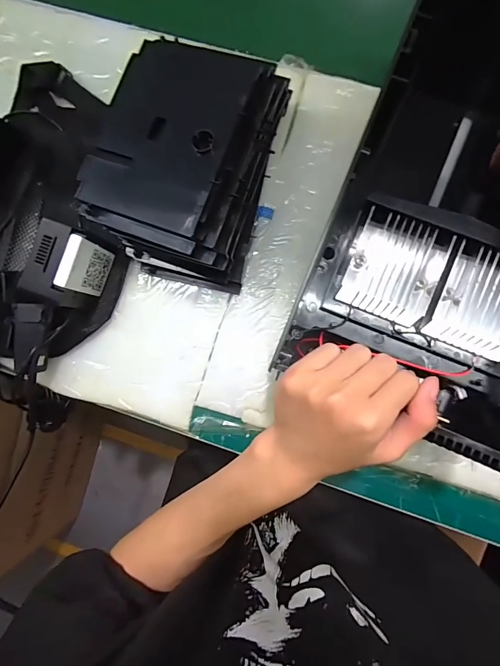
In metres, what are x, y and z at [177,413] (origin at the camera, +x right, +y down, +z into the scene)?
(-0.081, 0.090, 0.402)

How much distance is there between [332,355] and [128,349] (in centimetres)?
25.6

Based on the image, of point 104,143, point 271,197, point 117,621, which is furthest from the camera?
point 271,197

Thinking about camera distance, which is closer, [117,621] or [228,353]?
[117,621]

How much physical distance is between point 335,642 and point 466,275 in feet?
0.929

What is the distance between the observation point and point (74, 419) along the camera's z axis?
3.244ft

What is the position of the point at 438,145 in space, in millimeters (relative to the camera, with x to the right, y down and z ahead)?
(200, -200, 382)

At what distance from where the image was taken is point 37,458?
846 millimetres

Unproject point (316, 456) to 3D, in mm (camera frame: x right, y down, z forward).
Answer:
(45, 83, 240)

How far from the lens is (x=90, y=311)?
400 millimetres

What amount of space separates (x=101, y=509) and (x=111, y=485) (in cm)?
7.6

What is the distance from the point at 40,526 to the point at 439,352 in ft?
3.404

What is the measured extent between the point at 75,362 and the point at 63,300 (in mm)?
95

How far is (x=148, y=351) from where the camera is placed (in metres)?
0.407

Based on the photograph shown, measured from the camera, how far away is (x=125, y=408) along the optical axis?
40.9cm

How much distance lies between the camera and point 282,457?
0.839 feet

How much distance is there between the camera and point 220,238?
326mm

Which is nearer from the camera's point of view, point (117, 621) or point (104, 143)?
point (117, 621)

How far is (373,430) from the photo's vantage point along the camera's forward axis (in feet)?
0.689

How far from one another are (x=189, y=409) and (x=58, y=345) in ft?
0.533

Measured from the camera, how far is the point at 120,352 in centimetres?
40.9

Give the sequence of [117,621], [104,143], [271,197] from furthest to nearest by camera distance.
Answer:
[271,197]
[104,143]
[117,621]

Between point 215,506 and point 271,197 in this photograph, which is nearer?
point 215,506
